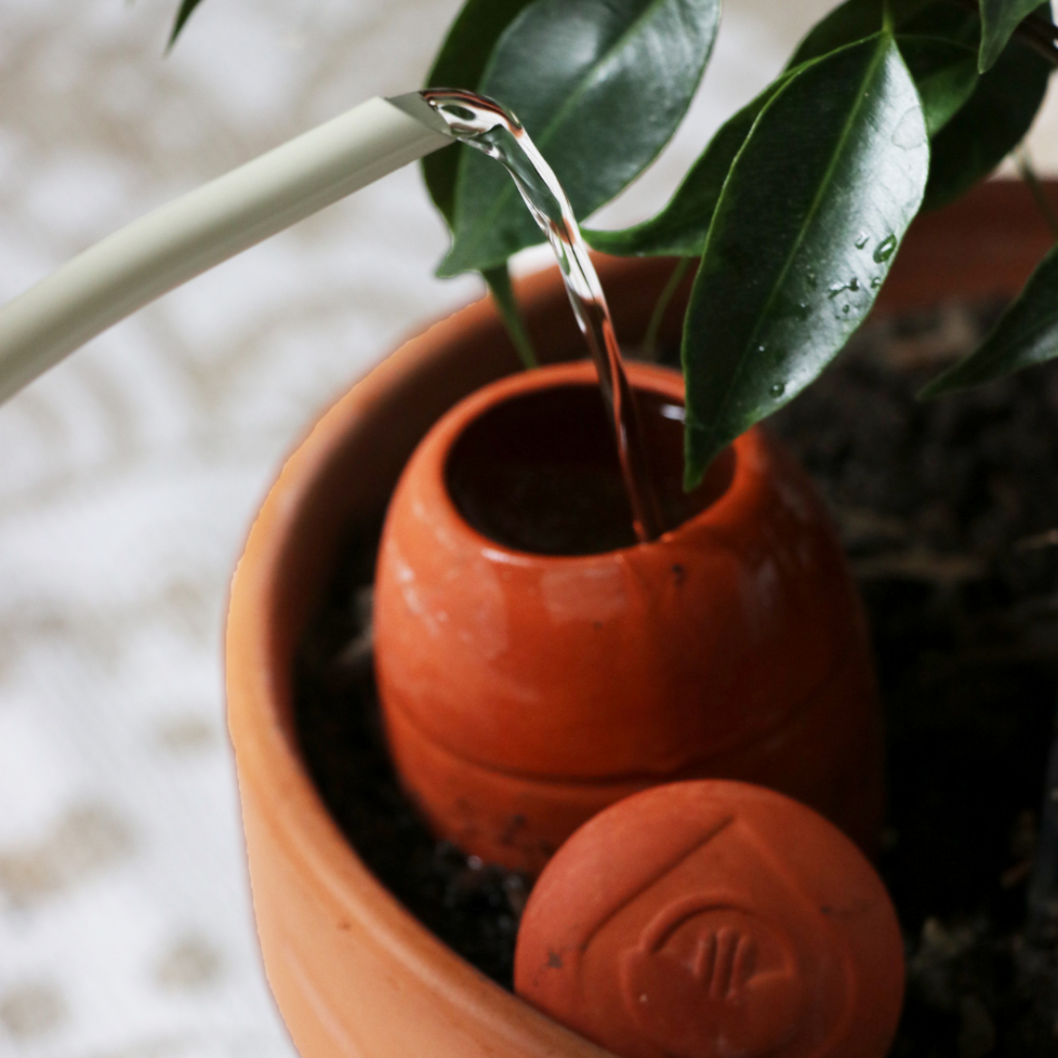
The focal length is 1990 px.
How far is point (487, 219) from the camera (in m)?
0.321
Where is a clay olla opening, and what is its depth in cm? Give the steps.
Location: (570, 472)
Edge pixels: (448, 476), (733, 465)
Size in the image = √((733 - 448)² + (476 - 465)²) = 285 px
Actual size ≈ 5.4 cm
Distance = focal length × actual size / size in the image = 1990 × 5.4 / 285 = 37.7 cm
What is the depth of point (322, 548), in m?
0.420
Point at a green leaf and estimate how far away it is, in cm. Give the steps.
Location: (800, 239)
Edge pixels: (689, 484), (891, 39)
Size in the image = √((891 - 689)² + (484 - 39)²) = 489 px
Actual size ≈ 7.0 cm
Distance = focal length × actual size / size in the image = 1990 × 7.0 / 489 = 28.5 cm
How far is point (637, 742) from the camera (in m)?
0.340
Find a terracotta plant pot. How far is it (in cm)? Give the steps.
Location: (611, 623)
Edge pixels: (379, 555), (874, 703)
Size in the image = √((874 - 379)² + (703 - 555)²) = 517 px
Actual size ≈ 9.0 cm
Distance = focal length × actual size / size in the image = 1990 × 9.0 / 517 = 34.6 cm
